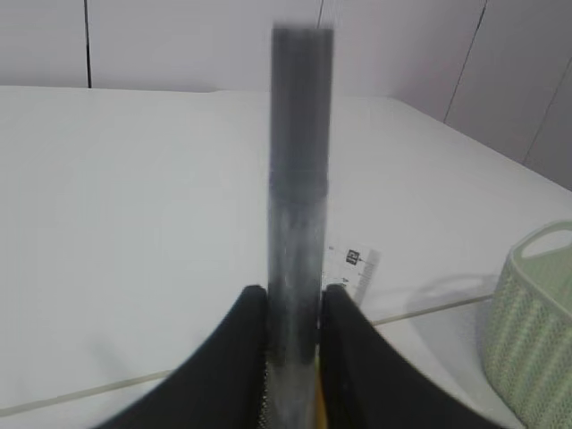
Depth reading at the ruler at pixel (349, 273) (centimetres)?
The camera is 16.5 cm from the ruler at pixel (349, 273).
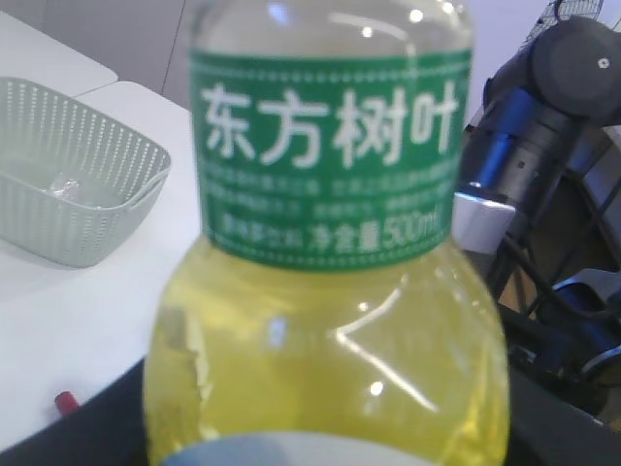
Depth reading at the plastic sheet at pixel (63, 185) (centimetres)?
The camera is 55.2 cm from the plastic sheet at pixel (63, 185).
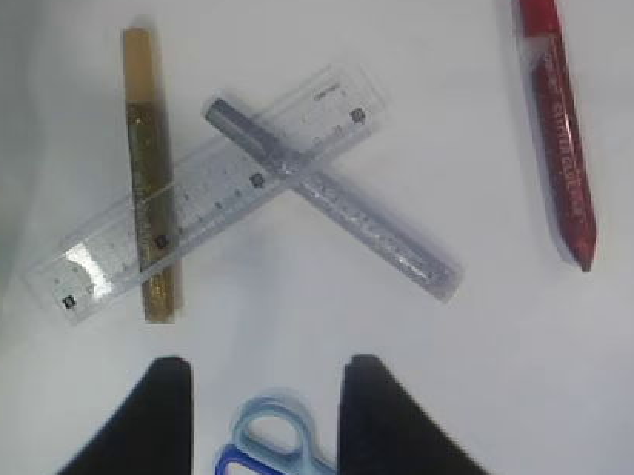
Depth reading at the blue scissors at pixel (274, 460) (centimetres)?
The camera is 33.7 cm from the blue scissors at pixel (274, 460).
